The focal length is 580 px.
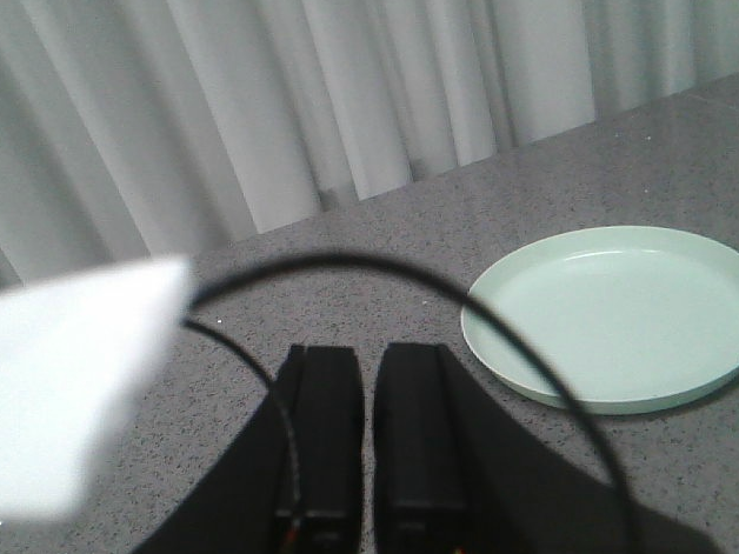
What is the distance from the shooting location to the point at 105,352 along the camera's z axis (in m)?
0.10

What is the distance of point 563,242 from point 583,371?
13.1 centimetres

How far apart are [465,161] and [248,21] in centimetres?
29.4

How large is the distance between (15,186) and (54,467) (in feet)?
2.27

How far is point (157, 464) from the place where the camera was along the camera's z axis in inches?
15.86

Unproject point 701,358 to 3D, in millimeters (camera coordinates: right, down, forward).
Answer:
(189, 46, 333)

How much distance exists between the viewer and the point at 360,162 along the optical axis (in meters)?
0.68

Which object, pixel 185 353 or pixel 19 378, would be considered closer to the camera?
pixel 19 378

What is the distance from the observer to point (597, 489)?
0.07 metres

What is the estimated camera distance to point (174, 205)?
69.3 cm

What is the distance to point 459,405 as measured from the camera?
0.301ft

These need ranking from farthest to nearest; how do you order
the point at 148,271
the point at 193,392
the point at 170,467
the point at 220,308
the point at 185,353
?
the point at 220,308, the point at 185,353, the point at 193,392, the point at 170,467, the point at 148,271

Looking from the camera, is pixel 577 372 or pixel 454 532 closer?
pixel 454 532

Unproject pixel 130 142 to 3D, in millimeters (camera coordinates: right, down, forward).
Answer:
(-268, -150, 643)

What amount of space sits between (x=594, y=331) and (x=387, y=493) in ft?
1.08

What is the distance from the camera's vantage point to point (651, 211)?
48.6 centimetres

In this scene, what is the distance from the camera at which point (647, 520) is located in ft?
0.22

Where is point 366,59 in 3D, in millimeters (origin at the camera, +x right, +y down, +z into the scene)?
(-3, -245, 640)

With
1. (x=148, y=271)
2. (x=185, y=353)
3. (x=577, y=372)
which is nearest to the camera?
(x=148, y=271)

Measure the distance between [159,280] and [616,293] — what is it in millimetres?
361

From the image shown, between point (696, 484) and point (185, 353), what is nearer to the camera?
point (696, 484)

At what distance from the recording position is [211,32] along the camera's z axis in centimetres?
59.3

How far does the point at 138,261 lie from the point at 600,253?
0.56 m
